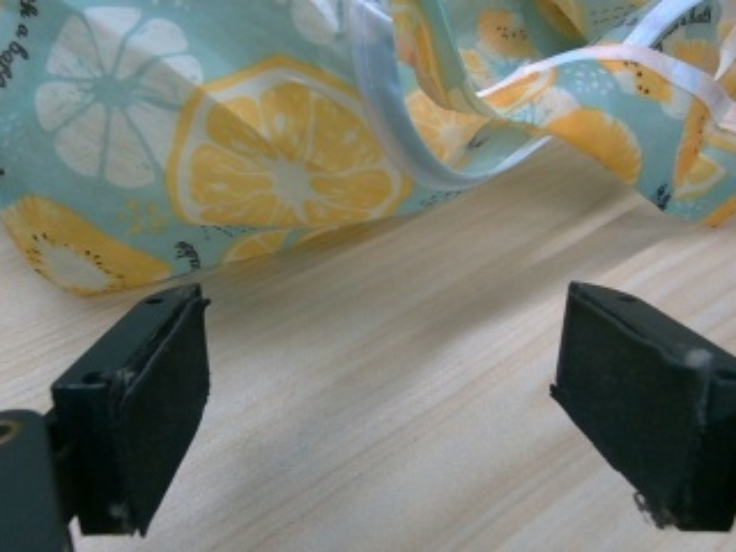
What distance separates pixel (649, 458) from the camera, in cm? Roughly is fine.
8 cm

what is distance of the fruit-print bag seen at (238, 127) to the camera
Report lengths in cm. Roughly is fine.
10 cm

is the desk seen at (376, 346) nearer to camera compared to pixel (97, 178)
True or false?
False

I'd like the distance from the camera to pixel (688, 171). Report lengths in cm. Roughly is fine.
16 cm

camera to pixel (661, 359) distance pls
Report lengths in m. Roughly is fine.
0.07 m

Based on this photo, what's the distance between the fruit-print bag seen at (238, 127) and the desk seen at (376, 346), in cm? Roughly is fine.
7 cm

